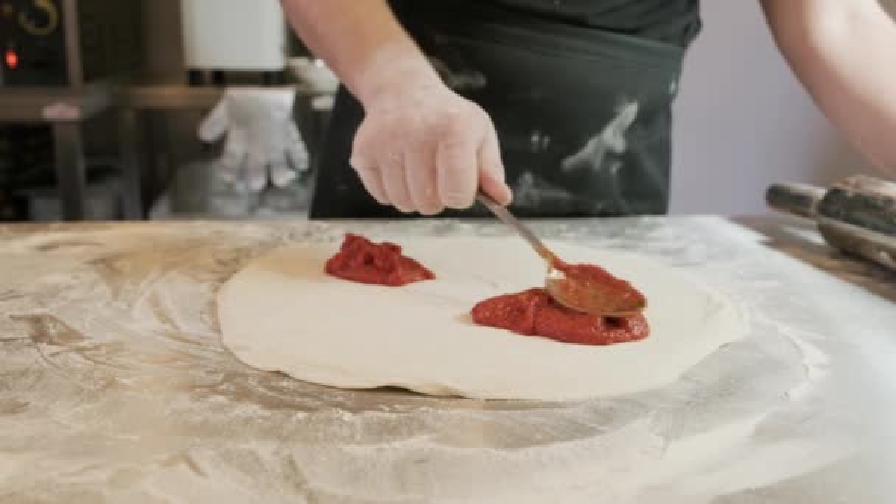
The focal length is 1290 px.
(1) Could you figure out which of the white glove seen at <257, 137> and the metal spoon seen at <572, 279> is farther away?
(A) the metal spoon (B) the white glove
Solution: (B) the white glove
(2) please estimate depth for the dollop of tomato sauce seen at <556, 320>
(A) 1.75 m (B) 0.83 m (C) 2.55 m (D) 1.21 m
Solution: (B) 0.83 m
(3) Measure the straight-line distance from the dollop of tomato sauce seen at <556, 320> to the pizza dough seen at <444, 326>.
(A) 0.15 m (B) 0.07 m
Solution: (B) 0.07 m
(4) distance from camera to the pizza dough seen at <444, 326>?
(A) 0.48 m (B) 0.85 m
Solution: (B) 0.85 m
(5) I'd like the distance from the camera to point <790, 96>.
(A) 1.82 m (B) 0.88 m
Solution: (A) 1.82 m
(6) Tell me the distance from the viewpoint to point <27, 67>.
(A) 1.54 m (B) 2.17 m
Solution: (A) 1.54 m
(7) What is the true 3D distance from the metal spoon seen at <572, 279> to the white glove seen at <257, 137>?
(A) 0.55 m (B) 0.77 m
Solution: (B) 0.77 m
